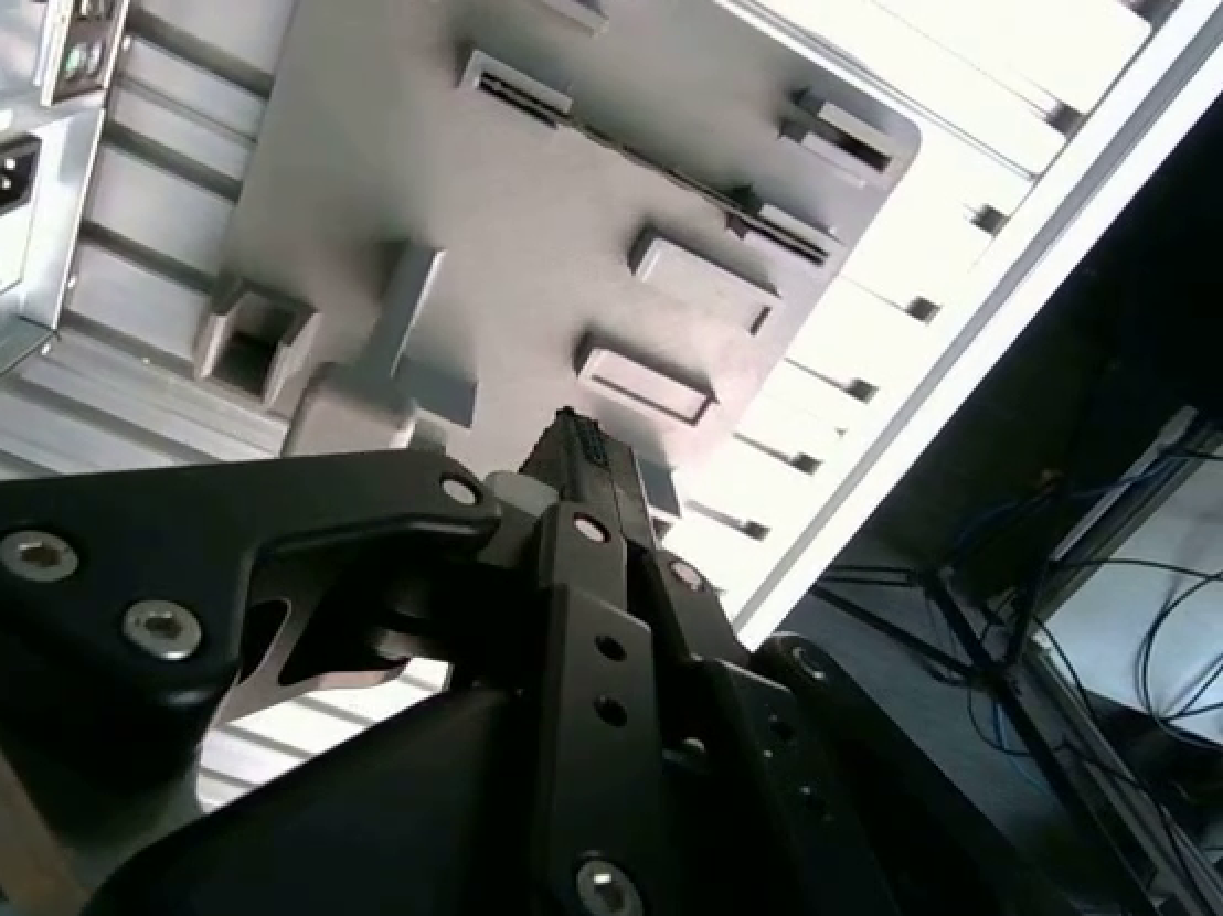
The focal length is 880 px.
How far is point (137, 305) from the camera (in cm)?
35.2
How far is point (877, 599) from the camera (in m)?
1.35
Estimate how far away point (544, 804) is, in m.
0.07
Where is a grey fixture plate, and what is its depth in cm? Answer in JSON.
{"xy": [380, 153], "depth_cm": 31.6}
